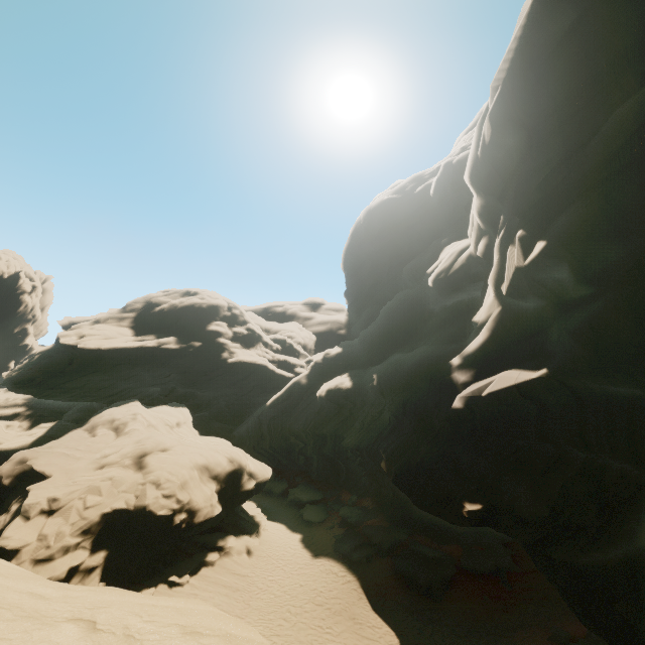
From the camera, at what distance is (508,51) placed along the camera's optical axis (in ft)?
54.0

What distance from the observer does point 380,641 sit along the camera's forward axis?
55.1 feet

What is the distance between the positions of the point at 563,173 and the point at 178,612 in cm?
2009

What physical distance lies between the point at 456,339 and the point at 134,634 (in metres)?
28.9

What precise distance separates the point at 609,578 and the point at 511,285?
13.3 metres

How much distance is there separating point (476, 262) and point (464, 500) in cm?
1862

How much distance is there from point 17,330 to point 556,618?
83.5 metres

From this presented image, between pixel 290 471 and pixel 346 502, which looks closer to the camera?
pixel 346 502

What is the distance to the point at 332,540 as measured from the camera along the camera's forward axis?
26.0m

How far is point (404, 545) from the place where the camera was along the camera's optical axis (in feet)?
78.0

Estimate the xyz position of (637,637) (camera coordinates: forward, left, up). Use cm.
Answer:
(1138, -1111, -1111)

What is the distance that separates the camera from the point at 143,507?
63.3 ft

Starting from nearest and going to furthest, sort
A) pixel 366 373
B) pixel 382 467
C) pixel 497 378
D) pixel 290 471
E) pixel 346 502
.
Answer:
pixel 497 378
pixel 382 467
pixel 346 502
pixel 366 373
pixel 290 471

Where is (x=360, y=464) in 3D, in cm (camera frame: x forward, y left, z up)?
(3091, -362, -1357)

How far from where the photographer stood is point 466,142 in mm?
66188

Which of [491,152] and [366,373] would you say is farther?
[366,373]

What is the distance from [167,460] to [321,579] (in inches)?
521

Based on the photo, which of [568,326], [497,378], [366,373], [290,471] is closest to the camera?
[568,326]

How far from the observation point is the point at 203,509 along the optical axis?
2167 cm

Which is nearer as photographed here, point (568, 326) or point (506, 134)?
point (568, 326)

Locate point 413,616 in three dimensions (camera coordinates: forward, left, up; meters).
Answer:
(18.80, -5.32, -17.12)

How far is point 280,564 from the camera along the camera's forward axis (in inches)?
901

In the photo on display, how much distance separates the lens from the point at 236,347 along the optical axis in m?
47.9
